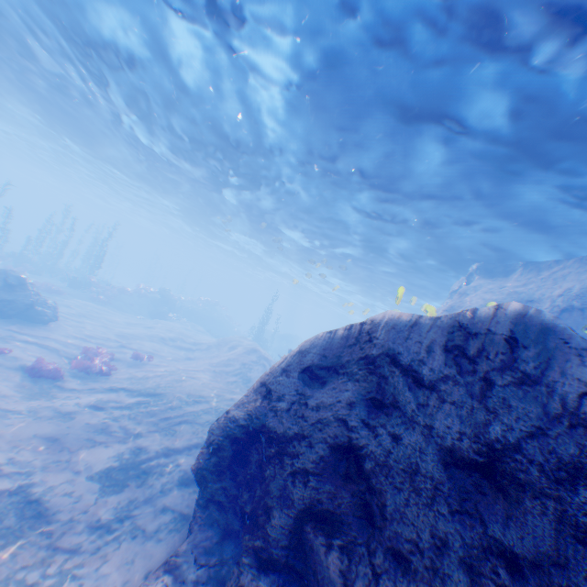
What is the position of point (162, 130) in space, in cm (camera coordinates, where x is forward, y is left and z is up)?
(1656, 738, 919)

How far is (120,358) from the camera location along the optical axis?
16.2 meters

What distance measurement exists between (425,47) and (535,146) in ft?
13.5

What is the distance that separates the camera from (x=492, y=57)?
21.2 feet

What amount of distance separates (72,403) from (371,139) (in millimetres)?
13754

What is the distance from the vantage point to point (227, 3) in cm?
782

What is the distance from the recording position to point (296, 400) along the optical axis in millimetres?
5125

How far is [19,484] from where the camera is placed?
6.40 metres

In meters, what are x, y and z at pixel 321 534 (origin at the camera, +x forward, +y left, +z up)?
(3.74, -0.36, -3.07)

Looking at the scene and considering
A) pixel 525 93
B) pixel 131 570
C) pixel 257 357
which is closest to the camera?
pixel 131 570

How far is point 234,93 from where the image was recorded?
11.1m

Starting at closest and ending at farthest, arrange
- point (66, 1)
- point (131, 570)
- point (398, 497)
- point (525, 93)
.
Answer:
point (398, 497) → point (131, 570) → point (525, 93) → point (66, 1)

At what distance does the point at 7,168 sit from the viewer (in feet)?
224

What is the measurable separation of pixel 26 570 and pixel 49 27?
1788 centimetres

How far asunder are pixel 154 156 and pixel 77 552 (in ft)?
72.6

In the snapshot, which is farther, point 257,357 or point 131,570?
point 257,357

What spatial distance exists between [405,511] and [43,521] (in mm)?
7033

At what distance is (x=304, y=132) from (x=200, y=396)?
36.5ft

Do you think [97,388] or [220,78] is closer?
[220,78]

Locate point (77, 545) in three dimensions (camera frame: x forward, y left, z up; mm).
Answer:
(5562, 4094, -4772)

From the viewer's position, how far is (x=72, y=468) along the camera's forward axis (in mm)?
7223

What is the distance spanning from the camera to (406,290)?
2680 cm
